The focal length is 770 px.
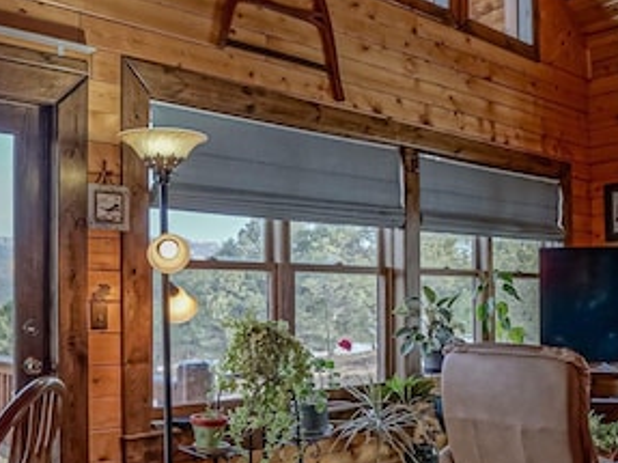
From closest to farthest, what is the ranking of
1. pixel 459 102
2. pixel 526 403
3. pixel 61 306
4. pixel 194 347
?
pixel 526 403 → pixel 61 306 → pixel 194 347 → pixel 459 102

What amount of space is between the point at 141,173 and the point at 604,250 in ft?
11.3

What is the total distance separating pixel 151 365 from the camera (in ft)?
11.4

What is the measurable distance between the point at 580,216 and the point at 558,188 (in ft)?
1.13

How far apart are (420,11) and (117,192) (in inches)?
100

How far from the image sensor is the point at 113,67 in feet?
11.3

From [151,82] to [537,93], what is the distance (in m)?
3.33

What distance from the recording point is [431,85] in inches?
198

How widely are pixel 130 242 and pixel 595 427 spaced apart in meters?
2.65

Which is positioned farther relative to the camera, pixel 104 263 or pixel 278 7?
pixel 278 7

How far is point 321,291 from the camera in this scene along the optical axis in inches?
175

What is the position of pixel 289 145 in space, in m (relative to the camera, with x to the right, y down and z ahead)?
(-0.10, -0.45, 4.18)

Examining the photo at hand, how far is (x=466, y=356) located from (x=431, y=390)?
188 centimetres

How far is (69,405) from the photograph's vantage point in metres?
3.14

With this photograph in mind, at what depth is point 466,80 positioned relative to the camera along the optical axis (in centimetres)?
529

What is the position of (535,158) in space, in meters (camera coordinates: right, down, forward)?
(1.66, -0.53, 5.78)

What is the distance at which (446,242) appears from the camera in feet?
17.4

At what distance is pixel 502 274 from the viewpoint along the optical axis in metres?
5.24

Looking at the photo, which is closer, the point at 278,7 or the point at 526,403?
the point at 526,403

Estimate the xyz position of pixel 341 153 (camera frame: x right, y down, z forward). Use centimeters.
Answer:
(18, -43, 446)

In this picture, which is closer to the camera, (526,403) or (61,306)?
(526,403)

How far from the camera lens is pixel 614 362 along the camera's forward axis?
211 inches

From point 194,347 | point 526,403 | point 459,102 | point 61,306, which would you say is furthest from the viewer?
point 459,102
